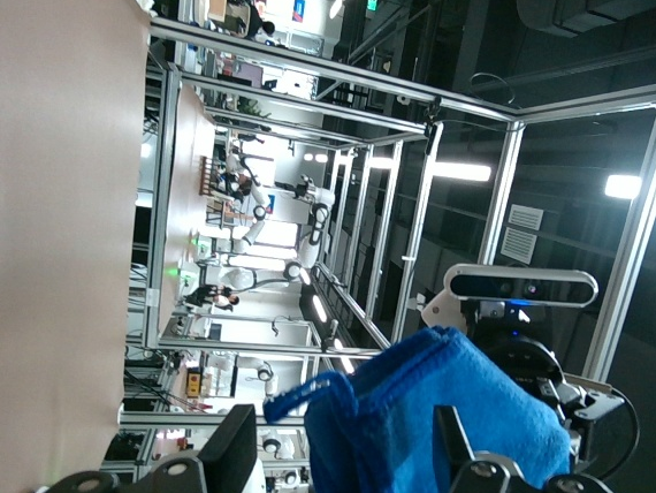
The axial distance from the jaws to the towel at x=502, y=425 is 1.2 inches.
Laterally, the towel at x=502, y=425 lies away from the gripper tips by 2.7 inches right.
